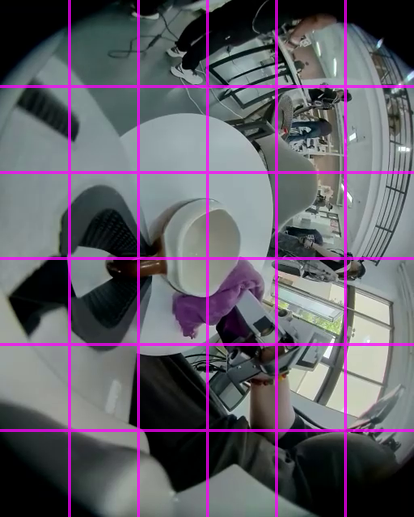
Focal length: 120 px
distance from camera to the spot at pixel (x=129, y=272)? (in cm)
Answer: 8.4 centimeters
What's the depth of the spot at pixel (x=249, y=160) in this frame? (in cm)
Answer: 19.7 centimeters
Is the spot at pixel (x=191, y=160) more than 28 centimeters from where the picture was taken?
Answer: no
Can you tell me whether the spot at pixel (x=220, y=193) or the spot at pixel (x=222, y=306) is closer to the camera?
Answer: the spot at pixel (x=222, y=306)
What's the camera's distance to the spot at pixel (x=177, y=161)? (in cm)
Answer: 12.5 centimeters
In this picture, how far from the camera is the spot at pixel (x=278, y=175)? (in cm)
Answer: 49.6 centimeters
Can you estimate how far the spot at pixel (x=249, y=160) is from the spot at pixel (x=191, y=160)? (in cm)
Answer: 14.7 centimeters
